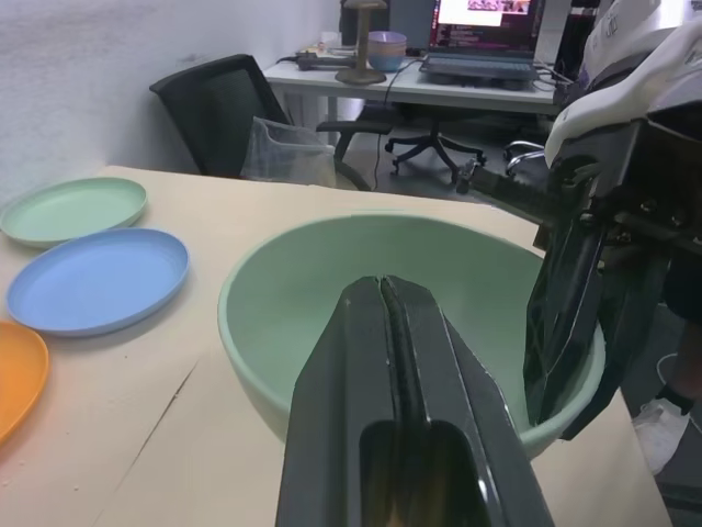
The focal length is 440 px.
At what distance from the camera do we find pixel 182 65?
0.952 meters

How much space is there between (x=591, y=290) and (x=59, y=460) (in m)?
0.403

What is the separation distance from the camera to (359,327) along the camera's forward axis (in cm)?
7.0

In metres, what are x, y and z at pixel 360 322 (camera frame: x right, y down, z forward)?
(0.002, 0.009, 0.072)

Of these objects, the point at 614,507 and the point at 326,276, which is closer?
the point at 326,276

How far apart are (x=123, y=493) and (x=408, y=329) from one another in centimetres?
35.3

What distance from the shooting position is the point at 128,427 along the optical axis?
1.209 ft

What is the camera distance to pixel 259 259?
0.178 meters

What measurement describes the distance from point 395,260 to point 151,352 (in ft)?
1.078

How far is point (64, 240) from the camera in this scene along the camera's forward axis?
1.902 feet

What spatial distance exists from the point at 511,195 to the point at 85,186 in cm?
71.9

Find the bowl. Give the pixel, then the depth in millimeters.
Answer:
[362,264], 211 millimeters

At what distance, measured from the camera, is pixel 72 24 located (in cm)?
70.3

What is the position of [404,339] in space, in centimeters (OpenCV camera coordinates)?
(0.9, 1.2, 7.0)

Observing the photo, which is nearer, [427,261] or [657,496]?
[427,261]

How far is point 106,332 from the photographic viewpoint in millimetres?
450

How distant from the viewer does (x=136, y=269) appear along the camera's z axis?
1.762 ft

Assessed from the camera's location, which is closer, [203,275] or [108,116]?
[203,275]
